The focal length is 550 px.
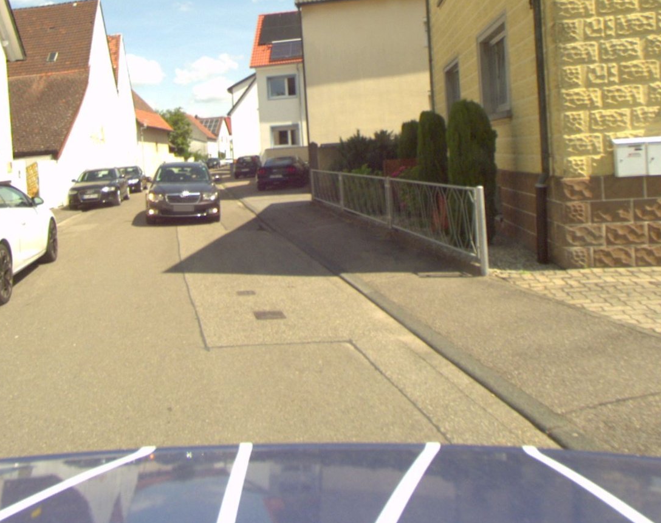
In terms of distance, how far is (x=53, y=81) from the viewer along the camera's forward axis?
23.8 m

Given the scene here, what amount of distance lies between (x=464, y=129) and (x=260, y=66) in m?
25.1

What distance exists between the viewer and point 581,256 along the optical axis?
618cm

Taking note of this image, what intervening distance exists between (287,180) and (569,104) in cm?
1640

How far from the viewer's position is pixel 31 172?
1888 cm

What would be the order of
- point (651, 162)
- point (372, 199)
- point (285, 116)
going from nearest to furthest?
point (651, 162)
point (372, 199)
point (285, 116)

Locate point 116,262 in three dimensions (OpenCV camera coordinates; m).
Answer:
(-3.57, 0.04, 8.84)

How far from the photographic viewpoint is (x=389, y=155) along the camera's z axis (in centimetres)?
1449

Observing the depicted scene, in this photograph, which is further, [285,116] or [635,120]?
[285,116]

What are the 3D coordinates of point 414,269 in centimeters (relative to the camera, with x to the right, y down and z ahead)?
(104, 7, 770)

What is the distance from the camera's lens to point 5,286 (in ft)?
20.6

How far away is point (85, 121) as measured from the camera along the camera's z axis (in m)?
23.0

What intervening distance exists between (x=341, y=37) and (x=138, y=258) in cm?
1217

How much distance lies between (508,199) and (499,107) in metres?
1.97

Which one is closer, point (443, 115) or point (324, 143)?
point (443, 115)

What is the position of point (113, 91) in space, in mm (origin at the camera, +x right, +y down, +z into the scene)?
(-13181, -10107, 30773)

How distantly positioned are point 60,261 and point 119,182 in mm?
11075

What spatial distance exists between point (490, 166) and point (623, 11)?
2.39 m

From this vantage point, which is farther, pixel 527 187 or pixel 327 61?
pixel 327 61

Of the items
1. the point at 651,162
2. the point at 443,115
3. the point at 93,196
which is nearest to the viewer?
the point at 651,162

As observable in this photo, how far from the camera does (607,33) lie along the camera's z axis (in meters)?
5.77

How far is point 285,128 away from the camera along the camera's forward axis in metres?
31.3

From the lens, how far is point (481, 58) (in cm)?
921
